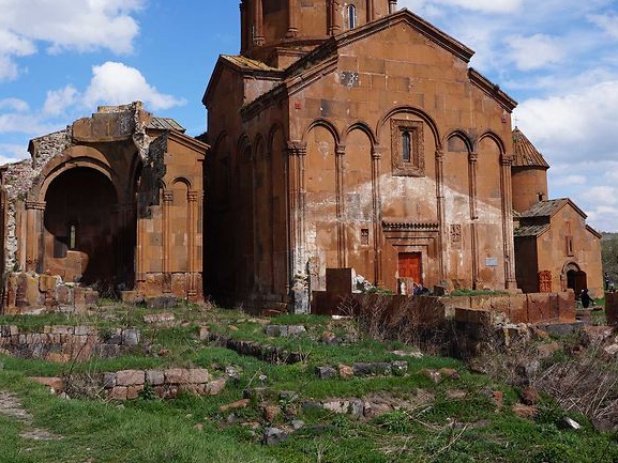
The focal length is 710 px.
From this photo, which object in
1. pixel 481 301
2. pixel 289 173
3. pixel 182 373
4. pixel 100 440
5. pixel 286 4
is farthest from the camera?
pixel 286 4

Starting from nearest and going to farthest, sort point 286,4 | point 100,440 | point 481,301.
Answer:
point 100,440
point 481,301
point 286,4

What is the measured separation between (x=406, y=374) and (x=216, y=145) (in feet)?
45.8

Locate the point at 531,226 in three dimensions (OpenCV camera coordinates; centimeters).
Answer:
(739, -21, 2408)

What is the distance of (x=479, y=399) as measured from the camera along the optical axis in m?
7.98

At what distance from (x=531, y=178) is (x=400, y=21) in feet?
34.2

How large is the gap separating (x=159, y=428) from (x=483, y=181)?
14260mm

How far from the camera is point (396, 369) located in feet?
31.2

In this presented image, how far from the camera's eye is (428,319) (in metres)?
12.0

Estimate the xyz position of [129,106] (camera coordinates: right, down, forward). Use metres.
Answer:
(-5.42, -3.78, 21.01)

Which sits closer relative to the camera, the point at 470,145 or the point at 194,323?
the point at 194,323

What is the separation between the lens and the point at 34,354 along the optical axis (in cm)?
1122

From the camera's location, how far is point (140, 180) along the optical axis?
1911cm

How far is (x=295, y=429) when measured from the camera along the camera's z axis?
7.11m

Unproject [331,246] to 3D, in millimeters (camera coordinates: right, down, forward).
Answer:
(520, 337, 16825)

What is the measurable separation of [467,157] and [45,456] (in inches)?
591

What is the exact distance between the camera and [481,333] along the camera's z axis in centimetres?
1073

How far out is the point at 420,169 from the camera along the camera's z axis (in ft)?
59.3

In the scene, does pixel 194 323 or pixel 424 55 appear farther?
pixel 424 55

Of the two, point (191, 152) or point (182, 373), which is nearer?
point (182, 373)

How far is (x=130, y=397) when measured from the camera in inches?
334

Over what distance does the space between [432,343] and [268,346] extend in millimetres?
2702

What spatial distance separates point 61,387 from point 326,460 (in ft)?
12.5
